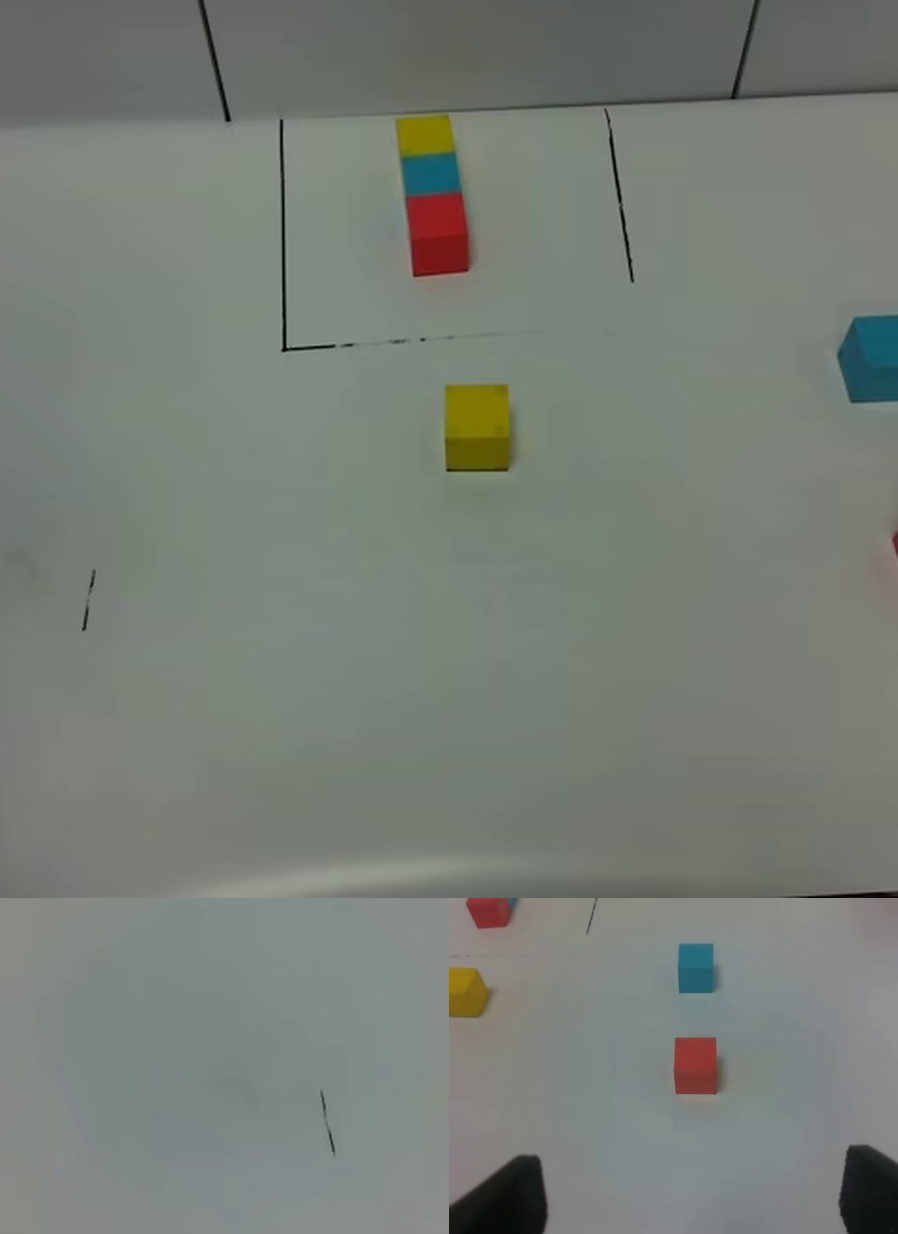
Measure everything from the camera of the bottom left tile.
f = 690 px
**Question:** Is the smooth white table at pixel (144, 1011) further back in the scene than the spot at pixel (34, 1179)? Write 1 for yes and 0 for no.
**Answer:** 1

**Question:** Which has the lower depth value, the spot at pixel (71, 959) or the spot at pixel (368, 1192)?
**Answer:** The spot at pixel (368, 1192).

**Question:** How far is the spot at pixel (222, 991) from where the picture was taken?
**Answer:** 40.8 cm.

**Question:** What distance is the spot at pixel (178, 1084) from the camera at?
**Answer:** 37.5 cm.

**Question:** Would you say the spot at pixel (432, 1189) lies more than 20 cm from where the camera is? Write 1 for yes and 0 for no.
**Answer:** 1

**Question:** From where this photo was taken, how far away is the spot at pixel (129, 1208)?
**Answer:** 33.9 cm.

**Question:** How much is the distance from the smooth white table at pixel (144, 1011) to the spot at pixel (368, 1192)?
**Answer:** 16.1 cm.

